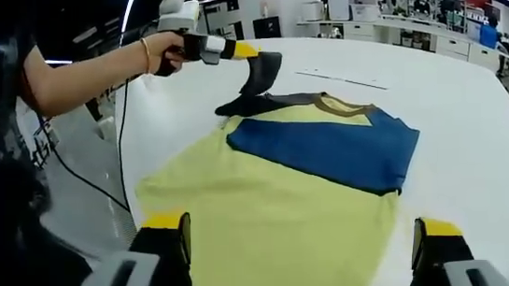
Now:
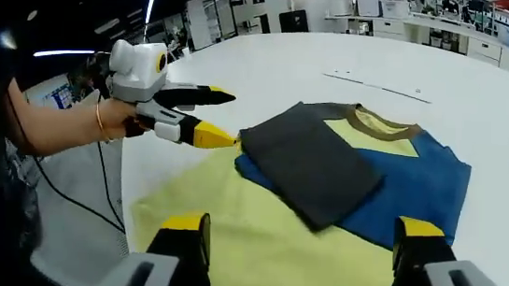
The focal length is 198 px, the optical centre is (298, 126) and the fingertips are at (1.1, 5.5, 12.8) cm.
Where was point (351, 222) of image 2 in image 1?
[322, 171]
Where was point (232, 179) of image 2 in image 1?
[224, 151]
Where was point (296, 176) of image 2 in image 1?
[276, 144]
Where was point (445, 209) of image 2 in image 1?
[395, 159]
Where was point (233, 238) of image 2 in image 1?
[229, 192]
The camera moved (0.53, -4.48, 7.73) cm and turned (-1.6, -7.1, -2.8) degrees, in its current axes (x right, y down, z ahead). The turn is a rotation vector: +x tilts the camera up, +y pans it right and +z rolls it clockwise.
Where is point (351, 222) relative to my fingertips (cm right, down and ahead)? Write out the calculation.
Same point in image 1: (322, 171)
Lens distortion: too large to triangulate
Depth by eye ≈ 18.4 cm
Right of the camera ≈ 5.6 cm
Down from the camera ≈ 10.1 cm
From the fingertips = (right, down, depth) − fingertips = (5.6, 10.1, 18.4) − (1.1, 5.5, 12.8) = (4.5, 4.6, 5.6) cm
Between the fingers? no
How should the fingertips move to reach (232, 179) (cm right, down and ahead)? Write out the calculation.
Same point in image 1: (224, 151)
Lens distortion: too large to triangulate
Depth by eye ≈ 25.8 cm
Right of the camera ≈ -9.2 cm
Down from the camera ≈ 7.5 cm
From the fingertips = (right, down, depth) − fingertips = (-9.2, 7.5, 25.8) − (1.1, 5.5, 12.8) = (-10.3, 2.0, 13.0) cm
Between the fingers? no
